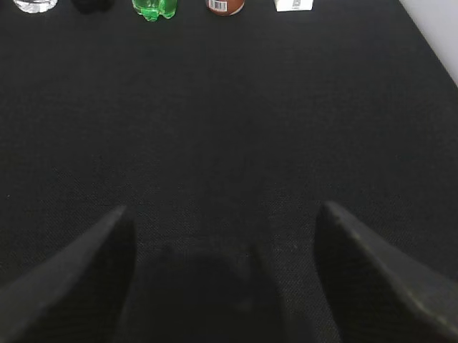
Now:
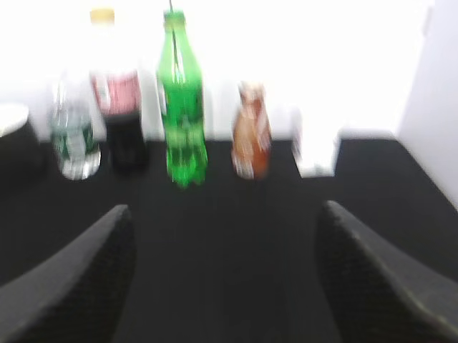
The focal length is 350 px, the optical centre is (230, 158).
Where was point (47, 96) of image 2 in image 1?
out of view
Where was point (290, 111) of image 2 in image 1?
out of view
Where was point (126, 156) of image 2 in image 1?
out of view
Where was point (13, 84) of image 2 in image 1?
out of view
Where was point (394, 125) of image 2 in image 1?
out of view
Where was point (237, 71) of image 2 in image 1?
out of view
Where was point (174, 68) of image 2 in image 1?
out of view
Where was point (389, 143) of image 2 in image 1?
out of view
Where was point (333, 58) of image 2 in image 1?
out of view
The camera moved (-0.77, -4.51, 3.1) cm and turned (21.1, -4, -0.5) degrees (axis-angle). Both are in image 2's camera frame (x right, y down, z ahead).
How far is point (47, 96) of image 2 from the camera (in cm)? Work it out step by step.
In image 1: out of view, so can't triangulate
Depth by eye: about 67.9 cm
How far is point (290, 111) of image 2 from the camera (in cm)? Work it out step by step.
In image 1: out of view, so can't triangulate
Depth by eye: about 71.1 cm
